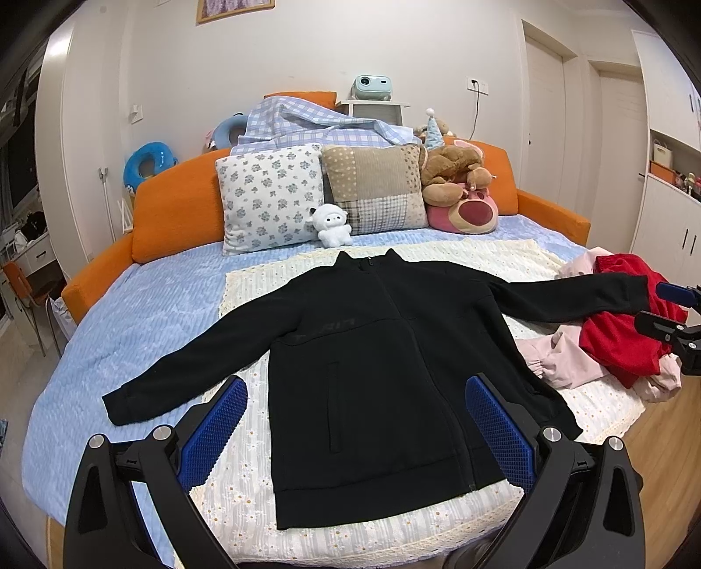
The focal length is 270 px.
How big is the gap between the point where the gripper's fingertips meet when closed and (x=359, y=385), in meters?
0.309

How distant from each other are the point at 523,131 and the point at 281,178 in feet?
5.587

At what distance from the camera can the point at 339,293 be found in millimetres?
647

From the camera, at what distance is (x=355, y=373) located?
17.46 inches

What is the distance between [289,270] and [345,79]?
110.5cm

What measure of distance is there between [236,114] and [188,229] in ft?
2.132

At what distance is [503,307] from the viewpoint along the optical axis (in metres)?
0.558

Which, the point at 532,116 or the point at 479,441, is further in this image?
the point at 532,116

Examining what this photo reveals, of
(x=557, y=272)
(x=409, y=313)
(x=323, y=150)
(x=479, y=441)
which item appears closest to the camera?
(x=479, y=441)

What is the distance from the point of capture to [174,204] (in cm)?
91.1

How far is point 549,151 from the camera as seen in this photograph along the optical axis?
1.438 metres

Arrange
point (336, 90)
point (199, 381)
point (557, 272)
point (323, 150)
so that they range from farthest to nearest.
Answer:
1. point (336, 90)
2. point (323, 150)
3. point (557, 272)
4. point (199, 381)

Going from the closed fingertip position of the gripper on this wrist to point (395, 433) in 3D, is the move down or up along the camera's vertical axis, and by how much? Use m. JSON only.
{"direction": "down", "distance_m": 0.152}

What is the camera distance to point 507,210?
121.0cm

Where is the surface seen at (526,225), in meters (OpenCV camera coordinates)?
(0.870, -0.383, 1.113)

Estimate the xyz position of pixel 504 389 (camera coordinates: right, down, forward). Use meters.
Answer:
(0.241, 0.142, 0.366)

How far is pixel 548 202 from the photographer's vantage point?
3.522 ft

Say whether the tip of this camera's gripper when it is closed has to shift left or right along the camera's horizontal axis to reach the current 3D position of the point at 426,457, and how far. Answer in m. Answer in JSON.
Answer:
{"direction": "right", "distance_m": 0.097}

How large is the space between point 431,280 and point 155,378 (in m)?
0.684

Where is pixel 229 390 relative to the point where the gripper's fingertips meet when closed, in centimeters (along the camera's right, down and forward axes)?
(-5.2, 0.3, -3.1)

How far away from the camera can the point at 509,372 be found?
0.395 metres

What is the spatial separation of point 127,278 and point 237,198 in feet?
1.942

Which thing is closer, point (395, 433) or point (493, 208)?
point (395, 433)

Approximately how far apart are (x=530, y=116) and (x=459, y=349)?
1954 millimetres

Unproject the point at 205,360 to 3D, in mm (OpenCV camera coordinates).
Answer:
(-308, 124, 486)

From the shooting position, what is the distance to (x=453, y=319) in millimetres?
531
